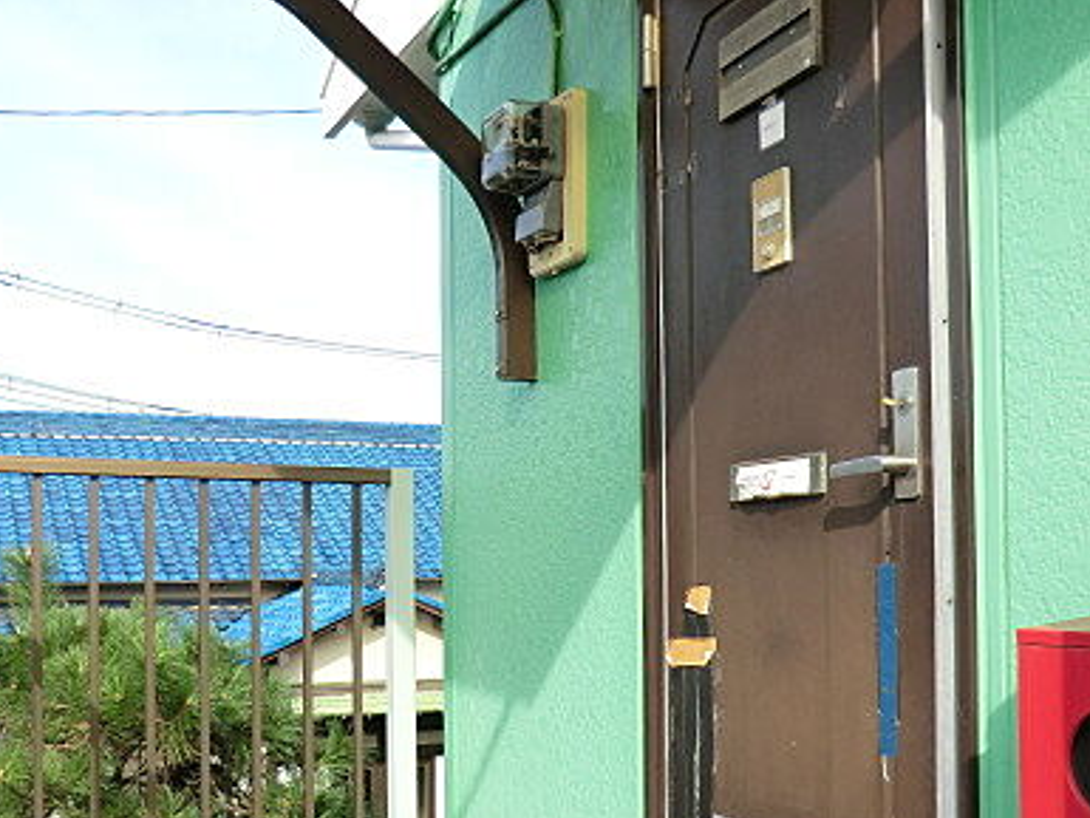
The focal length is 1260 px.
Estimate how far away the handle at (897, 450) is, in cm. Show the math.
Opposite edges: (900, 368), (900, 502)
Physical span ≈ 18.3 cm
Apparent span = 502 - 368 = 134 px
Distance = focal length × physical span / apparent span = 1260 × 18.3 / 134 = 172.1 cm
